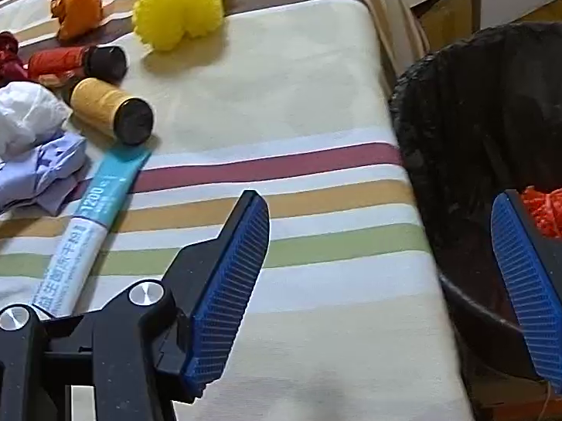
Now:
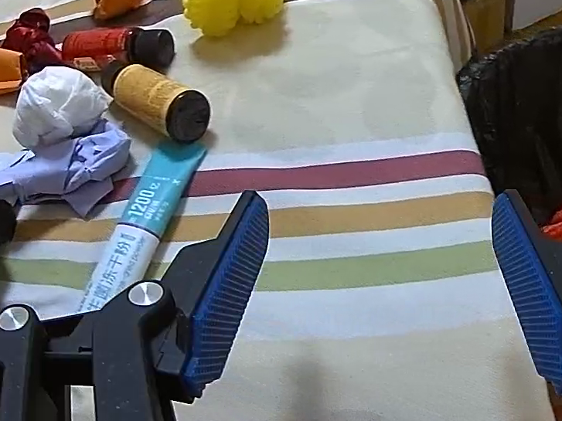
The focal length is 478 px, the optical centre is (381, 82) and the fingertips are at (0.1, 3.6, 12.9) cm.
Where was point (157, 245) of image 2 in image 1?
[106, 235]
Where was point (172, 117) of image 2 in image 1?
[119, 122]
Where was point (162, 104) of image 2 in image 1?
[110, 111]
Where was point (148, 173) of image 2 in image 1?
[99, 173]
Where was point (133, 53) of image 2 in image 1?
[89, 68]
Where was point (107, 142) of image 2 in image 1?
[67, 143]
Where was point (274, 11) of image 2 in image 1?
[215, 24]
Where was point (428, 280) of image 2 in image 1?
[345, 260]
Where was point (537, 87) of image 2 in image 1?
[478, 85]
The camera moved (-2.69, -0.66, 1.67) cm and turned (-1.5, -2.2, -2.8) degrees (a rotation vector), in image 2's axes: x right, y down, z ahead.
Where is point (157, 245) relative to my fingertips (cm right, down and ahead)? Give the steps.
Same point in image 1: (106, 235)
Lens distortion: too large to triangulate
Estimated depth ≈ 15.3 cm
Right of the camera ≈ -8.2 cm
Down from the camera ≈ 5.9 cm
From the fingertips = (right, down, depth) - fingertips = (-8.2, 5.9, 15.3) - (0.1, 3.6, 12.9) = (-8.3, 2.3, 2.4) cm
Between the fingers? no
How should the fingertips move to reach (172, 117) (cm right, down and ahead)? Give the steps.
Same point in image 1: (119, 122)
Lens distortion: too large to triangulate
Estimated depth ≈ 18.0 cm
Right of the camera ≈ -8.5 cm
Down from the camera ≈ 1.4 cm
From the fingertips = (right, down, depth) - fingertips = (-8.5, 1.4, 18.0) - (0.1, 3.6, 12.9) = (-8.6, -2.2, 5.1) cm
Between the fingers? no
